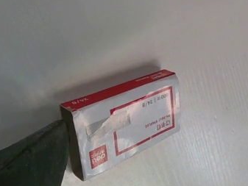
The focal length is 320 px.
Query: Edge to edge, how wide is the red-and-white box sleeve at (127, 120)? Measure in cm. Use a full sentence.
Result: The real-world width of the red-and-white box sleeve at (127, 120) is close to 3.8 centimetres.
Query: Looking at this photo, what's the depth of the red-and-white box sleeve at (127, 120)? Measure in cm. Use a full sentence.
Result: The red-and-white box sleeve at (127, 120) has a depth from the camera of 16.4 centimetres.
